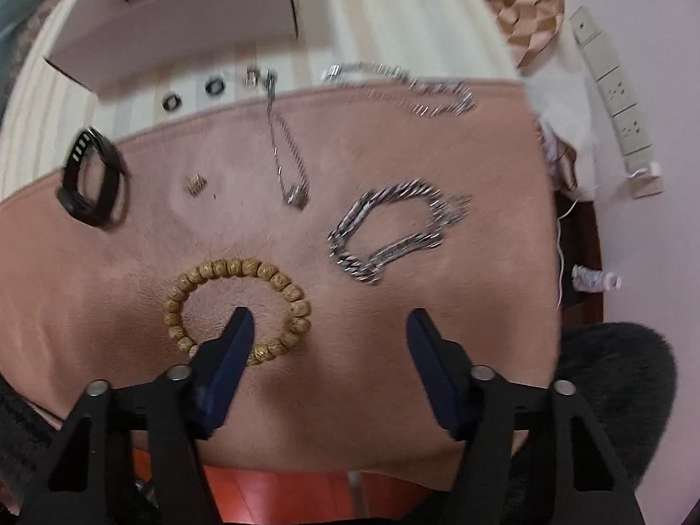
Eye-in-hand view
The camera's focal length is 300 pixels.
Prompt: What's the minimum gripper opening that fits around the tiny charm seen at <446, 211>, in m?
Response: ~0.038 meters.

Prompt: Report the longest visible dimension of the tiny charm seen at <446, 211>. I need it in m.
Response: ~0.072 meters.

